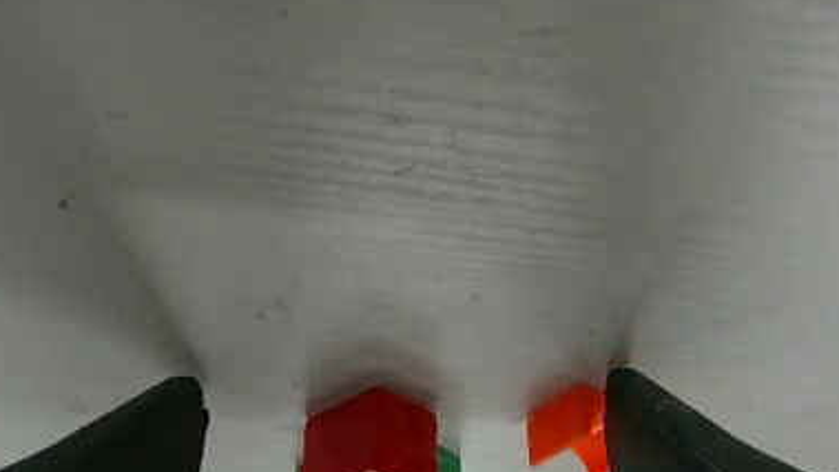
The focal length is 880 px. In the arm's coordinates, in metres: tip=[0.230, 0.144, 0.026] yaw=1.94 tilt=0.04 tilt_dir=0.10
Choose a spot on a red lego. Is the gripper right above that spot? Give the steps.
Red lego: at (373, 446)
Spot straight below the gripper: (403, 371)
Offset right in the picture ~ -0.006 m
Offset up in the picture ~ -0.010 m
Picture right, in the arm's axes = (cos(yaw), sin(yaw)) = (cos(1.94), sin(1.94)) = (-0.361, 0.933)
Picture up, in the arm's axes = (-sin(yaw), cos(yaw)) = (-0.933, -0.361)
Move = offset right * picture right + offset up * picture up = -0.006 * (-0.361, 0.933) + (-0.010) * (-0.933, -0.361) = (0.011, -0.002) m
Target = tip + move = (0.230, 0.144) + (0.011, -0.002) = (0.241, 0.142) m
Length of the move = sqrt(0.011**2 + (-0.002)**2) = 0.011 m
Lined up (within 0.02 m)? 0.011 < 0.02, so yes
